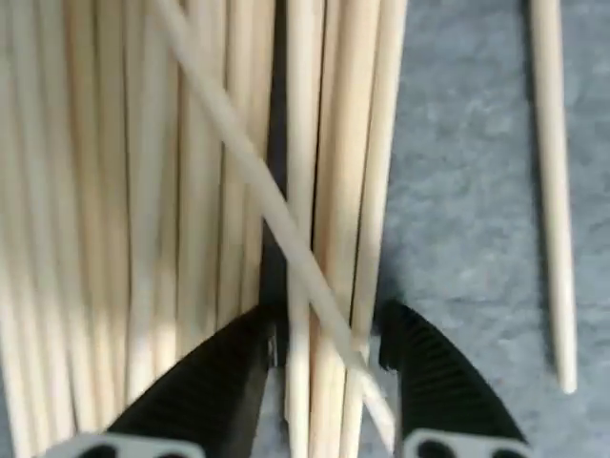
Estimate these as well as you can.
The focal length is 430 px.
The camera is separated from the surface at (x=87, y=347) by 4.5 inches.
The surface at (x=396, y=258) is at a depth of 4.4 inches.
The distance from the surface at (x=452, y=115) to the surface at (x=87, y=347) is 4.3 inches.
